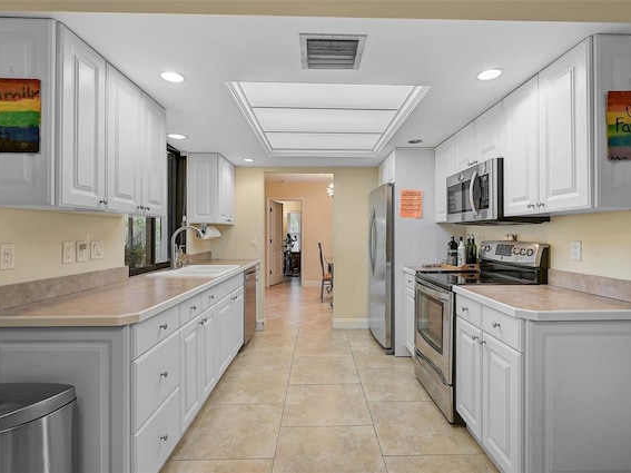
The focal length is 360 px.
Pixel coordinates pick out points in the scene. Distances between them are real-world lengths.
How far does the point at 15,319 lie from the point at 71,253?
0.69m

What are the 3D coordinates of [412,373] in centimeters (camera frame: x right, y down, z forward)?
(90, 127, 334)

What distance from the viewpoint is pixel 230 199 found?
468 centimetres

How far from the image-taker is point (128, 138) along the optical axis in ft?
7.20

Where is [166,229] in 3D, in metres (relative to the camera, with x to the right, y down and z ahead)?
(-1.66, -0.07, 4.10)

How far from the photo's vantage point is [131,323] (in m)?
1.57

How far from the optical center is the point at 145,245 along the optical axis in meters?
3.59

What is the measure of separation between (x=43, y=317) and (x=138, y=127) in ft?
4.17

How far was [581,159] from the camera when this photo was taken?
1.73 m

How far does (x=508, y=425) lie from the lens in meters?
1.76

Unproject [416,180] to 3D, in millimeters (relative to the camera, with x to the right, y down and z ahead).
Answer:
(1080, -592, 3839)

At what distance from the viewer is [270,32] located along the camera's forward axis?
1.67 meters

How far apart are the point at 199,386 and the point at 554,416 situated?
81.4 inches

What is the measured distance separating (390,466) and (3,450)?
173 cm

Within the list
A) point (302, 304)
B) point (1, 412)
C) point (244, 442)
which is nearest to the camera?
point (1, 412)

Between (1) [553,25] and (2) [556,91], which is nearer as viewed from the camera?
(1) [553,25]

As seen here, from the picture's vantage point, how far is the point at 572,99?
178cm

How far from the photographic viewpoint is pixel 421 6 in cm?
156

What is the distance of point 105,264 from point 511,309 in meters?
2.47

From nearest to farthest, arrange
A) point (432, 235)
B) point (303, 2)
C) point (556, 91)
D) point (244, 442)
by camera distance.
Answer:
point (303, 2), point (556, 91), point (244, 442), point (432, 235)

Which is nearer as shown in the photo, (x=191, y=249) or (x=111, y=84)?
(x=111, y=84)

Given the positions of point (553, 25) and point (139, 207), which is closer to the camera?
point (553, 25)

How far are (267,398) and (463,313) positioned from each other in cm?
162
